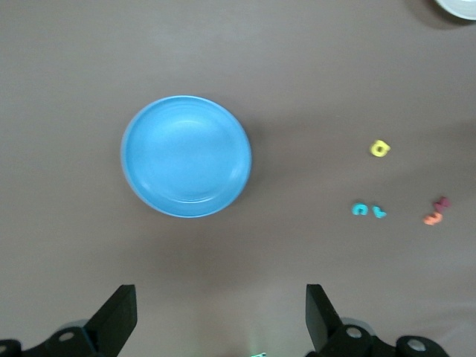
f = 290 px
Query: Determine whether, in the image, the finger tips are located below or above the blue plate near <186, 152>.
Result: In the image, the finger tips are below the blue plate near <186, 152>.
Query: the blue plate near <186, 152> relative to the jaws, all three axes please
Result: It's 7.8 cm left, 8.3 cm up and 31.2 cm forward.
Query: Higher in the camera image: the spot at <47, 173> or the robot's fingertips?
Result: The spot at <47, 173> is higher in the camera image.
